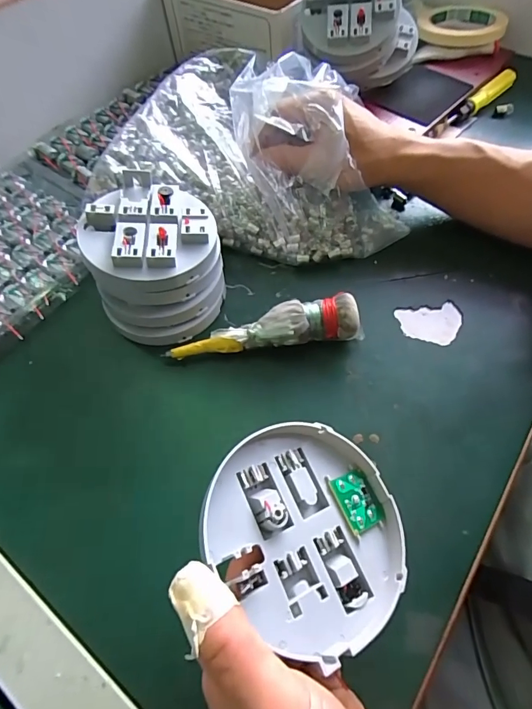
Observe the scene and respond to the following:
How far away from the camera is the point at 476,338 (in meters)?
0.349

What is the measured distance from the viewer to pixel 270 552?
0.705ft

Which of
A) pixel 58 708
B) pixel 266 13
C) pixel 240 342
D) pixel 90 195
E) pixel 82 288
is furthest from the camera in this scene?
pixel 266 13

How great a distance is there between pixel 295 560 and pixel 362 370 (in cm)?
16.4

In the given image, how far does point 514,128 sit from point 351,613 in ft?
1.792

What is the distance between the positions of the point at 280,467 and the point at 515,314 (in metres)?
0.254

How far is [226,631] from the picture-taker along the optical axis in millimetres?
170

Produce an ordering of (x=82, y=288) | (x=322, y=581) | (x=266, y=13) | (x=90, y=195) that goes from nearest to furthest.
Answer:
1. (x=322, y=581)
2. (x=82, y=288)
3. (x=90, y=195)
4. (x=266, y=13)

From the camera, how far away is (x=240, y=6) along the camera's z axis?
0.461m

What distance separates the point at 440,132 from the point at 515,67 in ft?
0.495

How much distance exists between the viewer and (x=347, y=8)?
1.409 ft

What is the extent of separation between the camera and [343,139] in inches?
13.48

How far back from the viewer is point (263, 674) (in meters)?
0.166

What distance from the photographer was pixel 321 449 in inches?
9.90

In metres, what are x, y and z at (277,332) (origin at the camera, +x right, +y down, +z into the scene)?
(0.009, -0.017, 0.325)

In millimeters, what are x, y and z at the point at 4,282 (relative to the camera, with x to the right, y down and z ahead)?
(-228, -63, 372)

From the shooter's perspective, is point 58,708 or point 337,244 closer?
point 58,708

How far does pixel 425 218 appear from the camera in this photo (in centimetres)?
41.6

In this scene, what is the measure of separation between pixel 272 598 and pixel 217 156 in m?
0.386

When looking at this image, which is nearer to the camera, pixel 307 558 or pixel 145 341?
pixel 307 558

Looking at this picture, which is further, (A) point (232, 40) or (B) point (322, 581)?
(A) point (232, 40)

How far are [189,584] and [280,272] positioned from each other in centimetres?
27.3

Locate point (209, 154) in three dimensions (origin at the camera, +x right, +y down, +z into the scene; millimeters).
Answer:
(-58, -205, 426)
